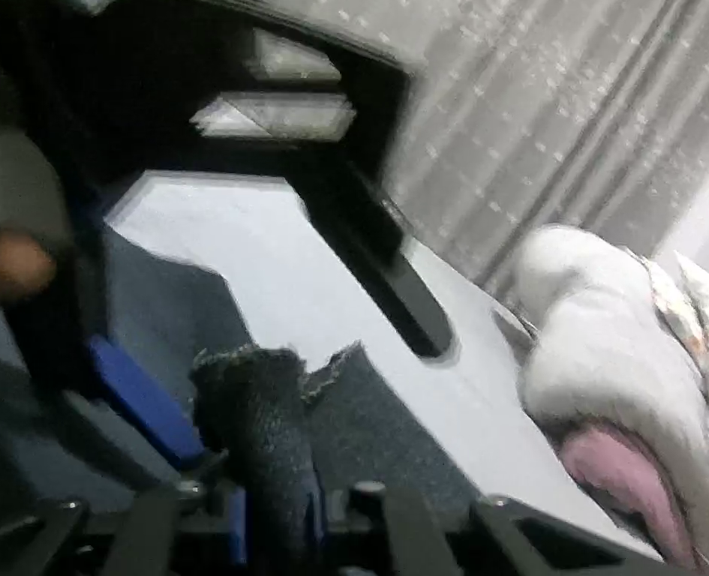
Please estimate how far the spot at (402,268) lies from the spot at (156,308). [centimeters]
roughly 19 cm

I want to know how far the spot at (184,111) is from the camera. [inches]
About 6 in.

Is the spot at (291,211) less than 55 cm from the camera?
no

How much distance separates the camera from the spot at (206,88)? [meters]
Approximately 0.14 m.

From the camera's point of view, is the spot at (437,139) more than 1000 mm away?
yes

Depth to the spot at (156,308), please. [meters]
0.29 m.

